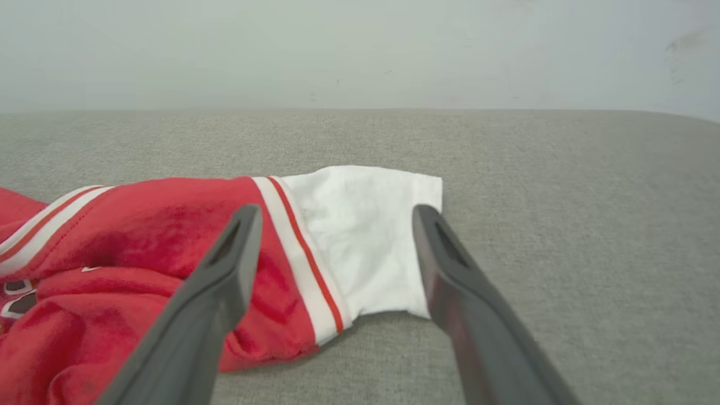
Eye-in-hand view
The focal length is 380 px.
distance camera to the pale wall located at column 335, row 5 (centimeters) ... 47.0
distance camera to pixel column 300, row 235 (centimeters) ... 19.5
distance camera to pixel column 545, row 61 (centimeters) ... 49.4
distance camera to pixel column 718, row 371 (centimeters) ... 16.9
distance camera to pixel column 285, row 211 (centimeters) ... 19.7
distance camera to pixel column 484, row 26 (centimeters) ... 47.4
